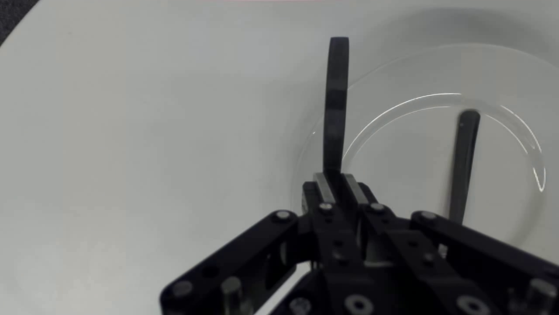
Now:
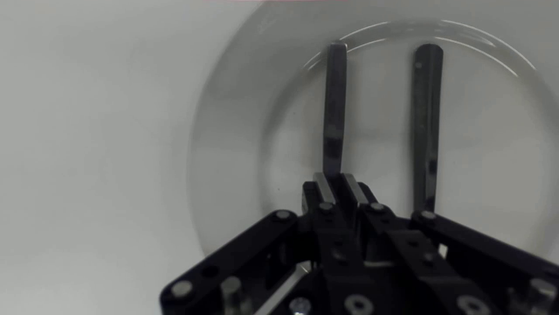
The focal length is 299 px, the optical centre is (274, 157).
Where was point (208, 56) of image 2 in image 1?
[299, 127]
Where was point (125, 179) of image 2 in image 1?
[240, 210]
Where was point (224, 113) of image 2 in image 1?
[311, 165]
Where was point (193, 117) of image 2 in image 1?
[288, 168]
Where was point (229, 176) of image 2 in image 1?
hidden
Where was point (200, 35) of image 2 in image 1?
[293, 112]
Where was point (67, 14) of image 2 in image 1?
[192, 98]
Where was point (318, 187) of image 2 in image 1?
on the gripper
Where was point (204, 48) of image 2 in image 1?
[296, 121]
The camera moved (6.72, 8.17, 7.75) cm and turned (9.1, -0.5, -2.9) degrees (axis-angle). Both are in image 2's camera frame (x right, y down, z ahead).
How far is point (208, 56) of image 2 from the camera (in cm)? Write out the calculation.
Same point in image 1: (299, 127)
Lens distortion: small
Corrected for the turn = (299, 127) rotated by (-9.1, 0.5, 2.9) degrees = (302, 176)
Parallax in y = 176 - 56 = 120 px
Pixels from centre = 176 - 157 = 19 px
Depth = (focal length * move down - pixels from centre * move ahead) / parallax = (299 * 8.17 - 19 * 7.75) / 120 = (2442.83 - 147.25) / 120 = 2295.58 / 120 = 19.1 cm
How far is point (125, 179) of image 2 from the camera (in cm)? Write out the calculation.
Same point in image 1: (240, 210)
Lens distortion: small
Corrected for the turn = (240, 210) rotated by (-9.1, 0.5, 2.9) degrees = (237, 259)
Parallax in x = 237 - 125 = 112 px
Pixels from centre = 237 - 274 = -37 px
Depth = (focal length * move right - pixels from centre * move ahead) / parallax = (299 * 6.72 - (-37) * 7.75) / 112 = (2009.28 - (-286.75)) / 112 = 2296.03 / 112 = 20.5 cm
